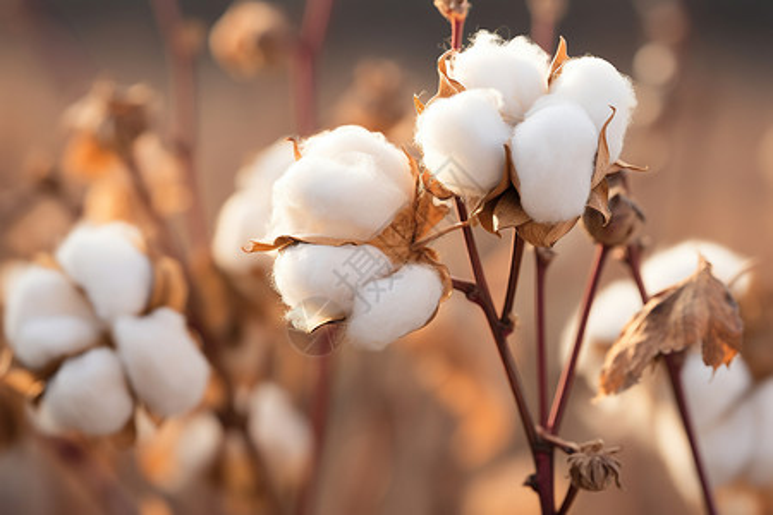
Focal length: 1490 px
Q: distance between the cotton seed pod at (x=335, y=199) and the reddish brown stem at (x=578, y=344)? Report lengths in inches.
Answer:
Approximately 4.3 in
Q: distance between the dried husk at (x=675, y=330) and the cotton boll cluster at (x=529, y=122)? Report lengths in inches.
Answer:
Approximately 3.8 in
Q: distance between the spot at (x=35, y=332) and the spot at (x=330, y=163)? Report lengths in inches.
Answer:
Approximately 6.8 in
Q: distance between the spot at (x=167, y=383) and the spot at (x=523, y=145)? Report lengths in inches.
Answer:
Approximately 7.7 in
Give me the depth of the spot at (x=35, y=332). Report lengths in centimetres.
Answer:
Approximately 57.9 cm
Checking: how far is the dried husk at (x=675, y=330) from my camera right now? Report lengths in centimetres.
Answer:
Approximately 49.9 cm
